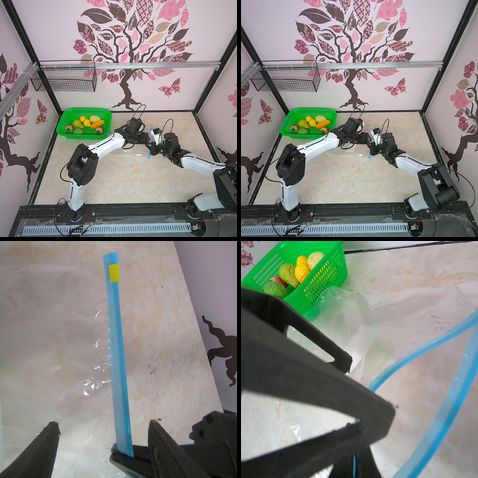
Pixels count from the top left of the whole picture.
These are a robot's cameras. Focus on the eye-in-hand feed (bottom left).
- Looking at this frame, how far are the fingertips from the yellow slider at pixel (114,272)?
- Distance is 0.124 metres.
